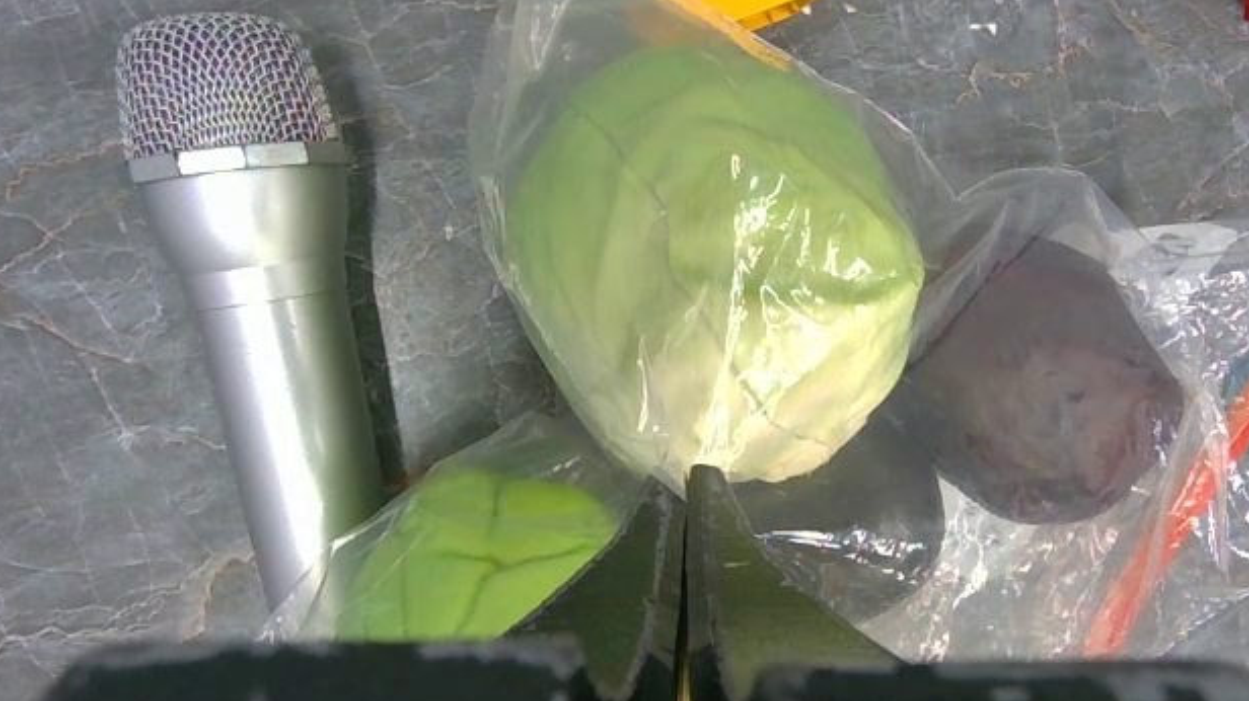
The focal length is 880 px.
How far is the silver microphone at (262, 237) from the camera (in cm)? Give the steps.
Physical size ≈ 12.1 cm
Edges: (191, 15), (354, 524)
Size in the image = sqrt((354 - 191)^2 + (524 - 15)^2) = 534 px
Depth = focal length * physical size / size in the image = 880 * 12.1 / 534 = 19.9 cm
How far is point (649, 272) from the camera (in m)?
0.151
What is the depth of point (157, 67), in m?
0.184
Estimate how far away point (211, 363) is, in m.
0.202
